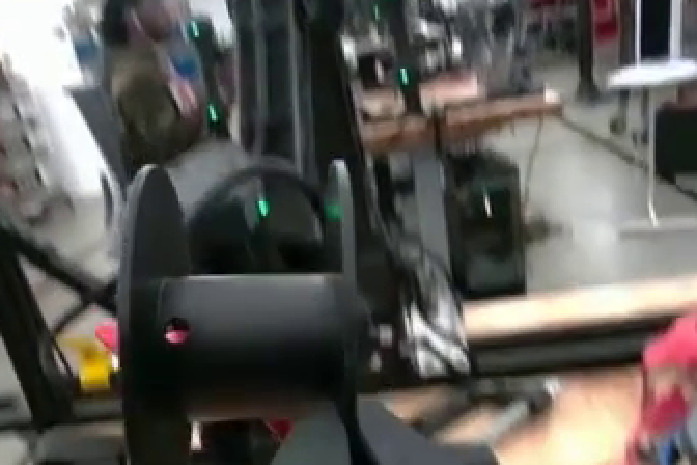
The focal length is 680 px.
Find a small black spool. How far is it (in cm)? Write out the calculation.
Position in the image: (239, 343)
Opposite edges: (120, 352), (359, 344)
Size in the image = sqrt((359 - 120)^2 + (352 - 344)^2) = 239 px
Actual size: about 4.1 cm
Depth = focal length * actual size / size in the image = 680 * 4.1 / 239 = 11.7 cm
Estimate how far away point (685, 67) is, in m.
2.819
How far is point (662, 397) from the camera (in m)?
0.520
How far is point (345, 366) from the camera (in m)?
0.118
